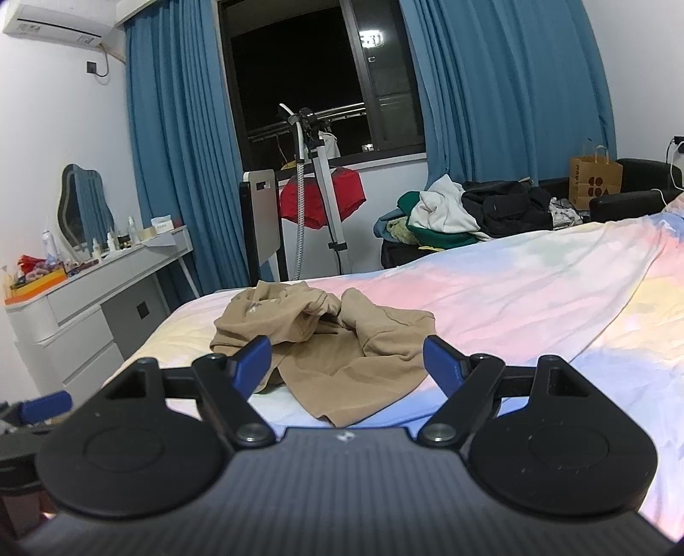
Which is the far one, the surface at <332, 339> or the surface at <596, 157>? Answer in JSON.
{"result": "surface at <596, 157>"}
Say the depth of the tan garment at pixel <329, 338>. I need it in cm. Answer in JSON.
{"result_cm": 45}
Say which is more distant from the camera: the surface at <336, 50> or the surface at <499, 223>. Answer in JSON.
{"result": "surface at <336, 50>"}
